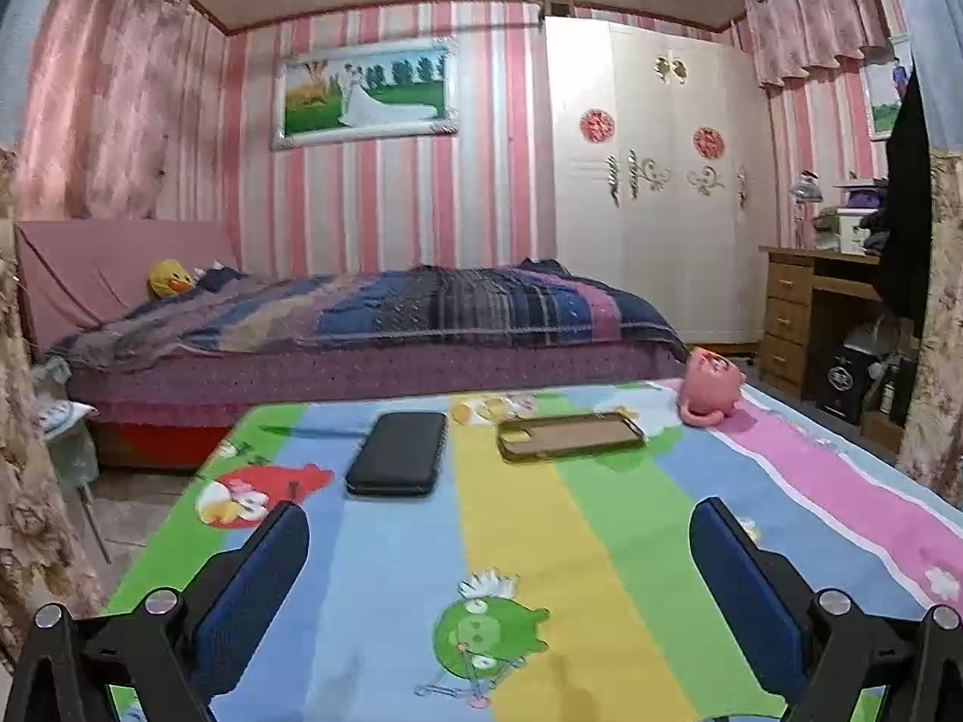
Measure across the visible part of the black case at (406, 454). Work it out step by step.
Actual span ≈ 8.0 cm
Endpoints: (357, 454), (440, 454)
Span in the image = 440 - 357 = 83 px
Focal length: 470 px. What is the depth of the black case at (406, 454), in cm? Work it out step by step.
Distance from the camera = focal length · actual span / span in the image = 470 · 8.0 / 83 = 45.3 cm
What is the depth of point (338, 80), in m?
2.703
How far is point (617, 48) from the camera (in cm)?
229.5
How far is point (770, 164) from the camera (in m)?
2.542
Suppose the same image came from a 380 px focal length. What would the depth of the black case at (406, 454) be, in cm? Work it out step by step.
Distance from the camera = focal length · actual span / span in the image = 380 · 8.0 / 83 = 36.6 cm
